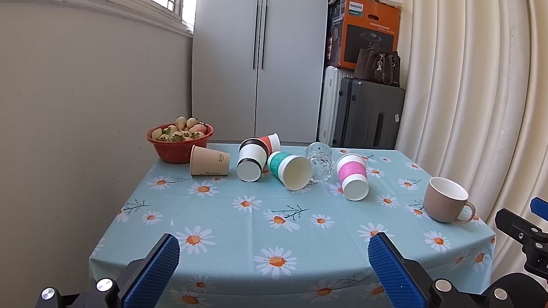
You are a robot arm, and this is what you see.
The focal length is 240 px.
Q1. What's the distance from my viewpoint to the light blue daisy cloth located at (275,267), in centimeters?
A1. 31

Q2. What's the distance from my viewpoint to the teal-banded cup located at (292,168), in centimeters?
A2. 49

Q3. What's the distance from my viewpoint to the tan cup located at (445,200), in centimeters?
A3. 37

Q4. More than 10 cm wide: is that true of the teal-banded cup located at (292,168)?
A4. no

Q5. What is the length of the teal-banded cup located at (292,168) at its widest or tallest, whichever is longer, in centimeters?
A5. 10

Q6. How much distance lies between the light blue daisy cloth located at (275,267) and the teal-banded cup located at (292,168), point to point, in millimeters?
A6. 229

